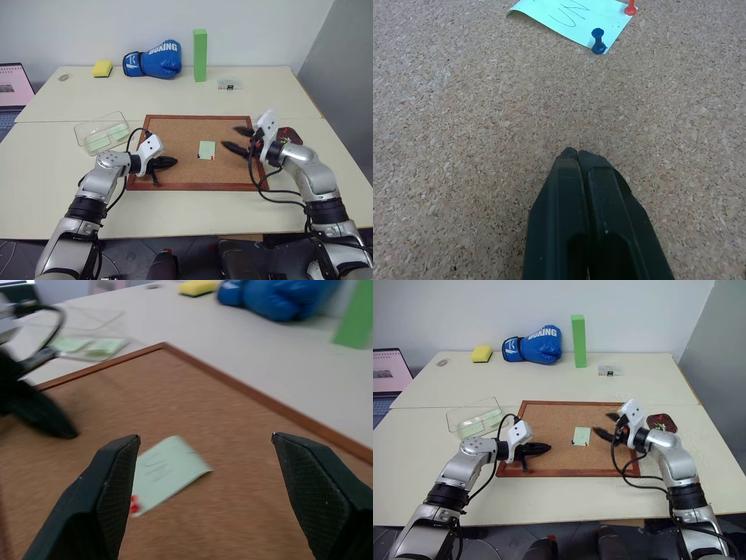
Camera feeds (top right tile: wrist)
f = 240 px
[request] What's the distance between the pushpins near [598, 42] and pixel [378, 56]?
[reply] ~13.3 centimetres
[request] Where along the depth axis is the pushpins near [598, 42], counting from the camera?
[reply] ~13.8 centimetres
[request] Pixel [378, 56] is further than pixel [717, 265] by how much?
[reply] ~5.6 centimetres
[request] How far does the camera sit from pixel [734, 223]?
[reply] ~9.5 centimetres
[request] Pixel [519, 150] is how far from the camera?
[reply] ~11.2 centimetres
